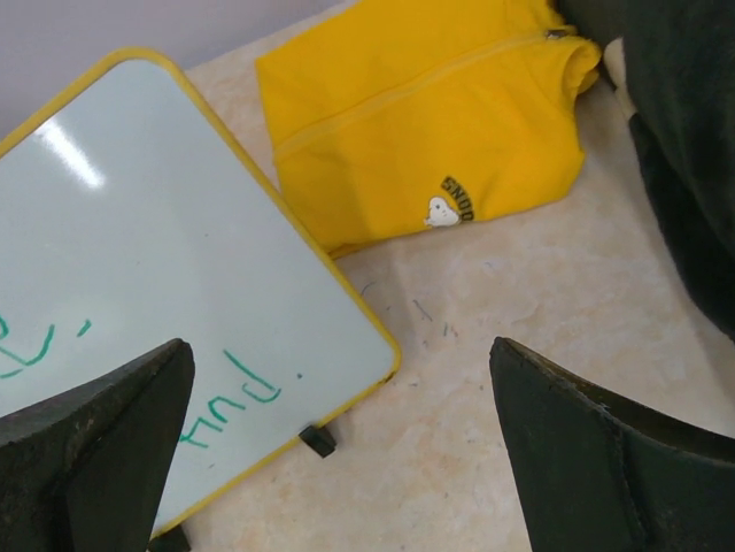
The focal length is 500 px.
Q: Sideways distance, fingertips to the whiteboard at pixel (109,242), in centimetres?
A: Something like 14.2 centimetres left.
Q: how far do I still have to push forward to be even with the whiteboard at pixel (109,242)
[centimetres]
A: Something like 12.6 centimetres.
